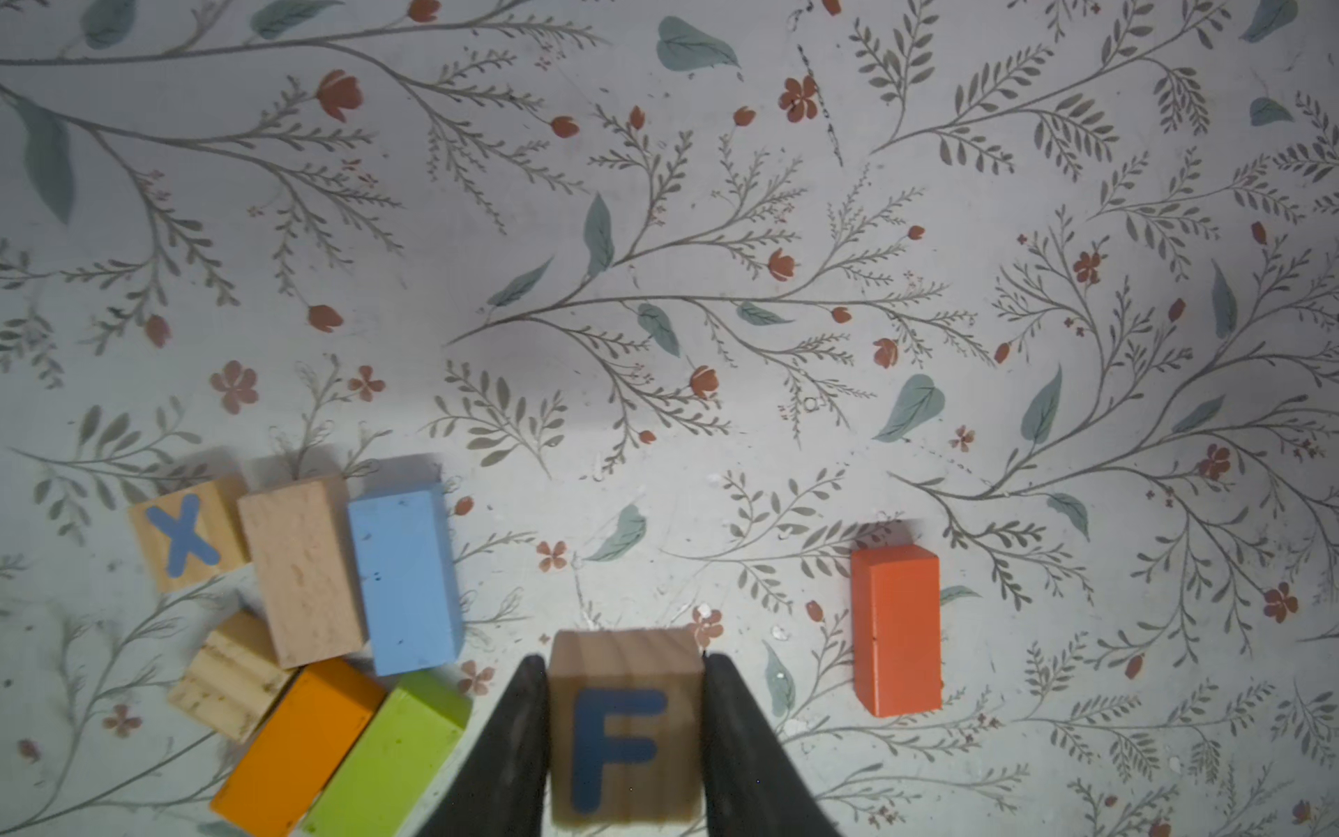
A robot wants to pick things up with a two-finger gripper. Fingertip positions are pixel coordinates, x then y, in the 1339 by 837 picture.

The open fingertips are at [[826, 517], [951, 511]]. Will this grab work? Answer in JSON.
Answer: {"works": false, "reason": "misses"}

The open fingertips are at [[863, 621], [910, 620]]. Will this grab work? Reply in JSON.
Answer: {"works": false, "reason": "too_narrow"}

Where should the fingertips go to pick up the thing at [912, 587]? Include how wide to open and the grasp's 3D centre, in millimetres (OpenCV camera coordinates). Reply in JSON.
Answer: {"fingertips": [[830, 626], [942, 614]], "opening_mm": 50, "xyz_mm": [108, 82, 198]}

